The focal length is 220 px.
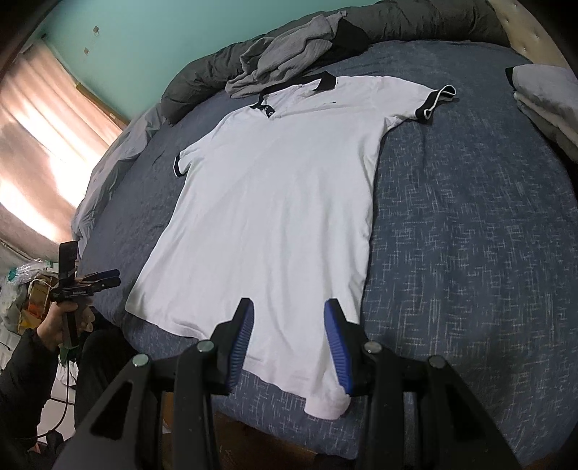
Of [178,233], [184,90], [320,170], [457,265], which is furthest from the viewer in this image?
[184,90]

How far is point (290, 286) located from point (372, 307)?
0.096 metres

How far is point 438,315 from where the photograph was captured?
0.532 feet

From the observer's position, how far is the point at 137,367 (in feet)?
0.203

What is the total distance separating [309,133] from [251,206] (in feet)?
0.615

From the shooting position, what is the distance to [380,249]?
22.9 cm

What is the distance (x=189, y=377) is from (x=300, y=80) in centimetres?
72.3

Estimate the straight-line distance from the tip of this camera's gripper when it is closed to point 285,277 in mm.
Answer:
130

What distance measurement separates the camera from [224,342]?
0.282 feet

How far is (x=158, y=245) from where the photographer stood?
1.432 feet

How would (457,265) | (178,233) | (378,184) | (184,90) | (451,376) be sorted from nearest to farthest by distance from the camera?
(451,376), (457,265), (378,184), (178,233), (184,90)

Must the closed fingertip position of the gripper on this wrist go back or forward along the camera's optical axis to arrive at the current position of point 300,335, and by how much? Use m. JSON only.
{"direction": "forward", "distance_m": 0.083}

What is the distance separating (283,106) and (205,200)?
317 millimetres

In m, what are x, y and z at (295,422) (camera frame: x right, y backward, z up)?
(0.006, -0.173, -0.180)

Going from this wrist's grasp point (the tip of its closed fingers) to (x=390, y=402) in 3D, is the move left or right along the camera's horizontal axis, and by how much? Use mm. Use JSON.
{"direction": "right", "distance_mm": 31}

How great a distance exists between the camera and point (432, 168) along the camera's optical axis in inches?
9.57

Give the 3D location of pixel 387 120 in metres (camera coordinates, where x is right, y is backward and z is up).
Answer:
(0.172, -0.314, 0.219)

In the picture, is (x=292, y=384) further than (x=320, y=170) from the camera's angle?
No

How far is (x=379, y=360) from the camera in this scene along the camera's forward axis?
72mm

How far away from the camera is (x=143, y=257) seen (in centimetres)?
45.3

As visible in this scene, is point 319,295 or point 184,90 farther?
point 184,90

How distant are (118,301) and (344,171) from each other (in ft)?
1.925

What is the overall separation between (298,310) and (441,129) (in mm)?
356

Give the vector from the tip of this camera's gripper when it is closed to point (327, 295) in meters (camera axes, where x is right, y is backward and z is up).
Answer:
(0.038, -0.094, -0.015)

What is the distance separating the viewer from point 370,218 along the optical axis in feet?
0.822

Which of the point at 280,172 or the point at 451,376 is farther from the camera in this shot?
the point at 280,172

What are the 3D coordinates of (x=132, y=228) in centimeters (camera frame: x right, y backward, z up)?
(-49.5, -57.0, 5.5)
